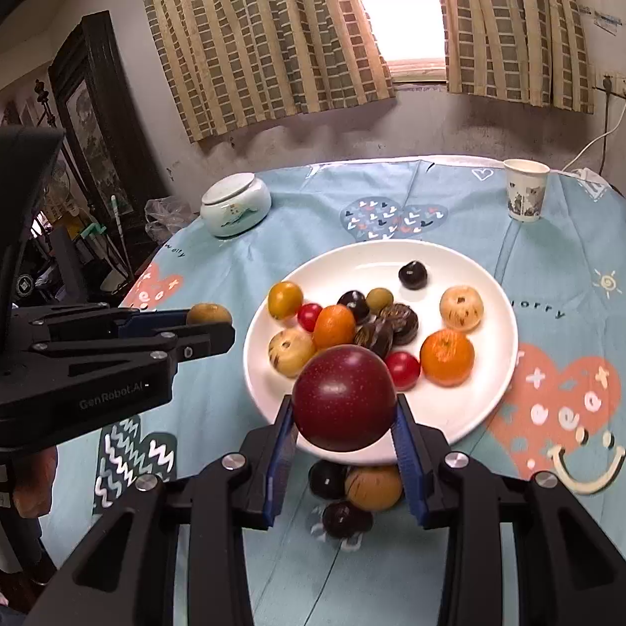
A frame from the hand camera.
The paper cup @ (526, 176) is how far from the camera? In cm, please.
The paper cup @ (526, 176) sits about 32.8 cm away.
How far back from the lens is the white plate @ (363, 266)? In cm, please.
The camera is 35.6 cm from the white plate @ (363, 266).
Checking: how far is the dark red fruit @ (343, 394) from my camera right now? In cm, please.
About 10.1 cm.
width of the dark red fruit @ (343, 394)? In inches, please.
The dark red fruit @ (343, 394): about 1.5 in.
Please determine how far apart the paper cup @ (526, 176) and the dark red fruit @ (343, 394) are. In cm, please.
Just about 40.3 cm.
